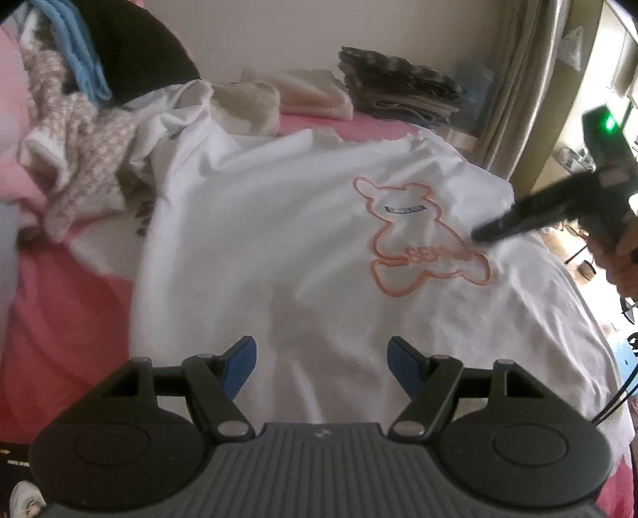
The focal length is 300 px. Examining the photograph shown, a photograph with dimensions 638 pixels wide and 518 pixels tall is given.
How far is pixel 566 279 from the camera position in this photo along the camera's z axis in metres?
0.321

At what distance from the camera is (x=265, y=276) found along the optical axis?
0.775ft

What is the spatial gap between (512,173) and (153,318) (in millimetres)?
1879

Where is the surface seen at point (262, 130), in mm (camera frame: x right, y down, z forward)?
(-91, -218, 415)

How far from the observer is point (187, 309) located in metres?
0.201

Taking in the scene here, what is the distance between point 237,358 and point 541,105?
1967mm

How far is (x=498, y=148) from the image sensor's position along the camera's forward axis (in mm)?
1380

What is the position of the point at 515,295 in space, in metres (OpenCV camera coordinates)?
(0.207, 0.024, 0.268)

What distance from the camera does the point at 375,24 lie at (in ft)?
3.671

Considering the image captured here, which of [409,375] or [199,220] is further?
[199,220]

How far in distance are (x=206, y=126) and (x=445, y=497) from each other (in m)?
0.369

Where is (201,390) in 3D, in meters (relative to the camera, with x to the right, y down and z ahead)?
(-0.034, 0.033, 0.075)

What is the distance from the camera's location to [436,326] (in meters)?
0.228

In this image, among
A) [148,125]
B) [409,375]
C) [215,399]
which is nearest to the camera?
[215,399]

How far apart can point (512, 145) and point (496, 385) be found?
1.790 meters

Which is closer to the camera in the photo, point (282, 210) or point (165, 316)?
point (165, 316)

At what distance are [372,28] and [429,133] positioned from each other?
1.084m

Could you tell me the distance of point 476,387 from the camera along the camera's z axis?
0.084 m

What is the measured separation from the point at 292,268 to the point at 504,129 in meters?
1.681

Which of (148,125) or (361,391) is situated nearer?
(361,391)

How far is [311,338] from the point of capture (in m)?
0.206

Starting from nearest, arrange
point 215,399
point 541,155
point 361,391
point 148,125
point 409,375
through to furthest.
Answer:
point 215,399
point 409,375
point 361,391
point 148,125
point 541,155

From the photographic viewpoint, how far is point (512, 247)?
1.084 feet
